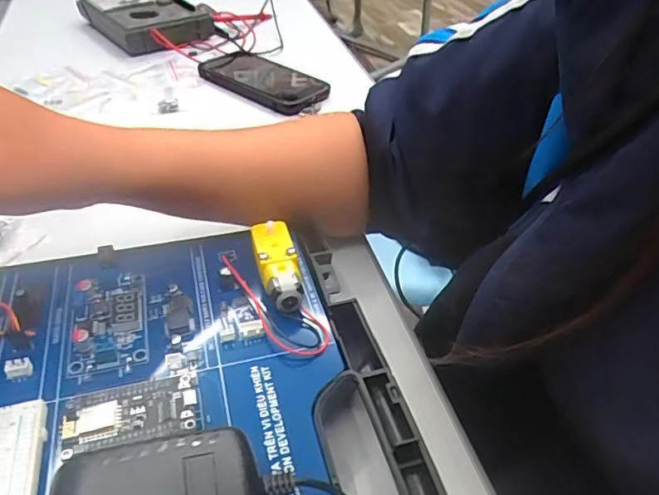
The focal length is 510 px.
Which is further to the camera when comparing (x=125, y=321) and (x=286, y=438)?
(x=125, y=321)

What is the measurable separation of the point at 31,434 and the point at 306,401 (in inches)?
4.99

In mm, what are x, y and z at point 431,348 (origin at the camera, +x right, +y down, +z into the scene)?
(80, 79, 401)

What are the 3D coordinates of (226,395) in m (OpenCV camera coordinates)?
(-0.053, 0.076, 0.262)

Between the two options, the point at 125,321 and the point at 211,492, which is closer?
the point at 211,492

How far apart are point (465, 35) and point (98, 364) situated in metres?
0.267

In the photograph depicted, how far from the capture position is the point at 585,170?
9.06 inches

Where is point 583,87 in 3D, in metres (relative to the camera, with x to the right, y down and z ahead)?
(0.108, -0.068, 0.218)

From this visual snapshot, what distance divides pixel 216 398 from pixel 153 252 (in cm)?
10.9

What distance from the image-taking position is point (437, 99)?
11.31 inches

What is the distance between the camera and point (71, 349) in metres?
0.272

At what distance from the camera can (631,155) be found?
8.01 inches

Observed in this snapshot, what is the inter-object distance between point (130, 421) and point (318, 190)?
191 mm

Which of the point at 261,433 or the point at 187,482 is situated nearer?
the point at 187,482

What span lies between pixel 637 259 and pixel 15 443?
0.276 m

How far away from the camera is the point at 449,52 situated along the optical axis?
0.950ft

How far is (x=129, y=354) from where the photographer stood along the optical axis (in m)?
0.273

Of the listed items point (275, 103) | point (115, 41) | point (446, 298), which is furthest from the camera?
point (115, 41)

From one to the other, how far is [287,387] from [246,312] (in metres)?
0.053

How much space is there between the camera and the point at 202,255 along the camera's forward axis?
0.324m

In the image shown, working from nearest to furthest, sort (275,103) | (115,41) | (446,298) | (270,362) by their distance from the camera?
(270,362)
(446,298)
(275,103)
(115,41)

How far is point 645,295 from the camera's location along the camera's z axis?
207mm

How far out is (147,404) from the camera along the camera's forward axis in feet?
0.784
